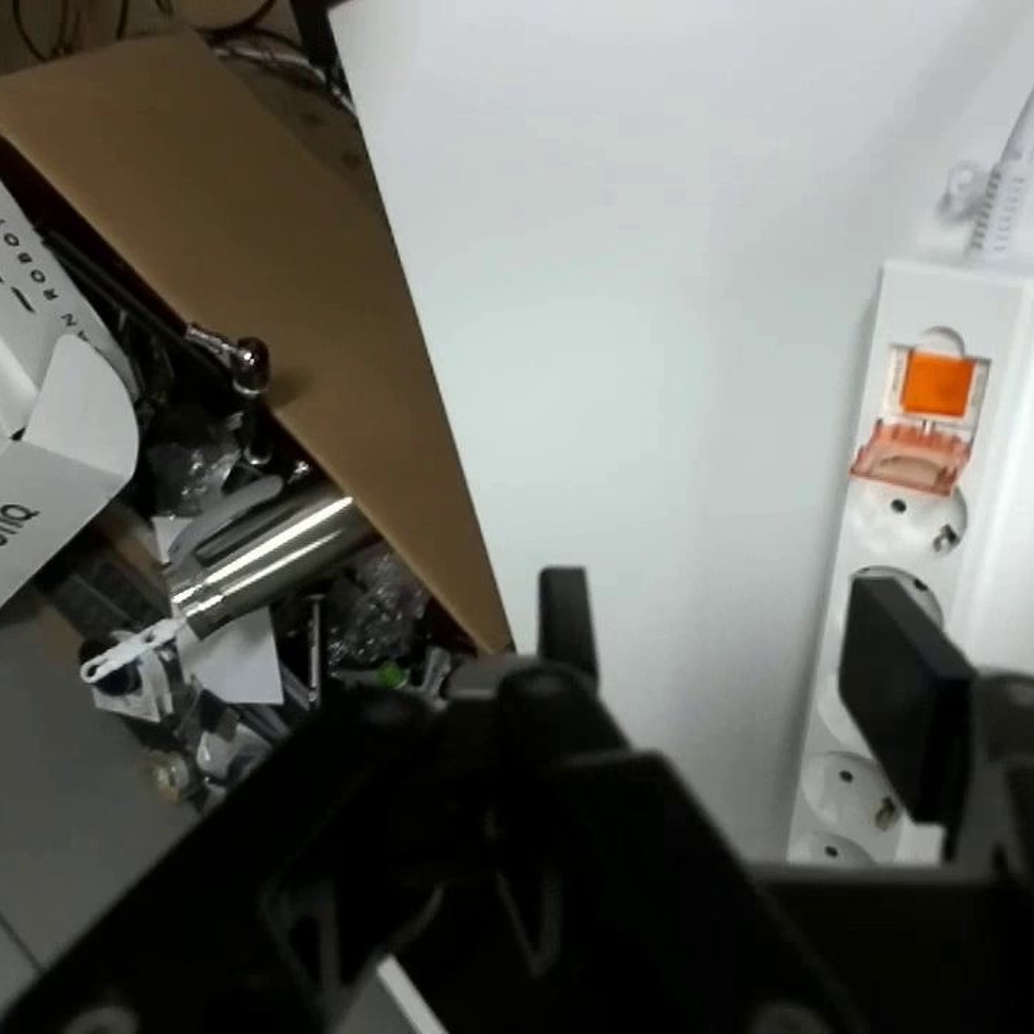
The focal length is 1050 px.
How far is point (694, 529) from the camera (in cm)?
46.9
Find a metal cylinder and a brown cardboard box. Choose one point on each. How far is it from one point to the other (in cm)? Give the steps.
Metal cylinder: at (292, 540), depth: about 98.6 cm
Brown cardboard box: at (132, 141), depth: about 106.5 cm
Offset across the image: about 44.0 cm
Depth offset = 106.5 - 98.6 = 7.9 cm
Total distance = sqrt(offset across the image^2 + depth offset^2) = sqrt(44.0^2 + 7.9^2) = 44.7 cm
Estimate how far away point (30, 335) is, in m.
1.001
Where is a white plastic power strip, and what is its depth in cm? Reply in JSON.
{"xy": [957, 310], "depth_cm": 34.0}
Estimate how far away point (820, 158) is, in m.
0.382
